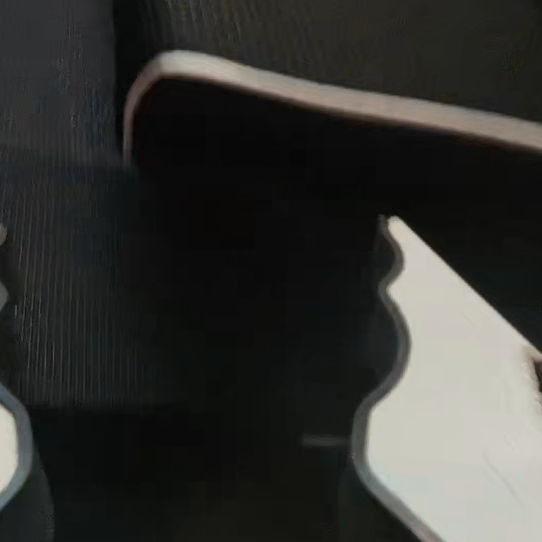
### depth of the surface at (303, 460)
about 21.4 cm

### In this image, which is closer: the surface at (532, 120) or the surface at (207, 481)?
the surface at (532, 120)

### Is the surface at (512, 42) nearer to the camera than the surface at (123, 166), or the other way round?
the surface at (512, 42)

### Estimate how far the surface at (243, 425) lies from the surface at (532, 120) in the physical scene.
about 12.4 cm

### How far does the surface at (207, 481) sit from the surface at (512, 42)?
about 17.1 cm

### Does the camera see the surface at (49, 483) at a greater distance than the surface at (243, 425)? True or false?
false

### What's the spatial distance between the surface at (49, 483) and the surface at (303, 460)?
about 9.3 cm

